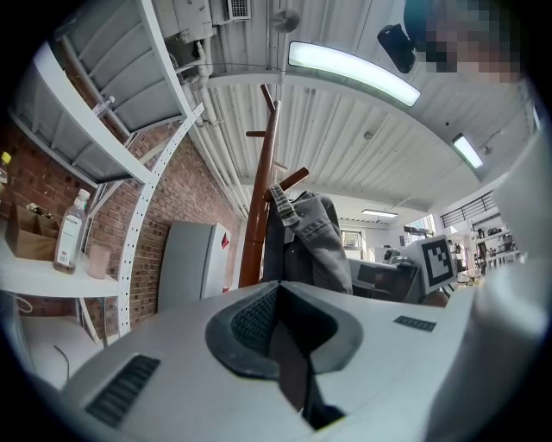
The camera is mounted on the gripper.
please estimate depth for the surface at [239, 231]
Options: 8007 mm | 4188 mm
4188 mm
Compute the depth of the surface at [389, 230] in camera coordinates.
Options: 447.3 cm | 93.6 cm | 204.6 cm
447.3 cm
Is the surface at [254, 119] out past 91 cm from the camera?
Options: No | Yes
Yes
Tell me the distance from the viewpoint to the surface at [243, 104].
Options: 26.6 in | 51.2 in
51.2 in
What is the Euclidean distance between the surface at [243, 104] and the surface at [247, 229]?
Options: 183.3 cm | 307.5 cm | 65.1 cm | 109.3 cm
183.3 cm
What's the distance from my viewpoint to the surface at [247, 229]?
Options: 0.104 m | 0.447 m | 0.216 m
0.216 m
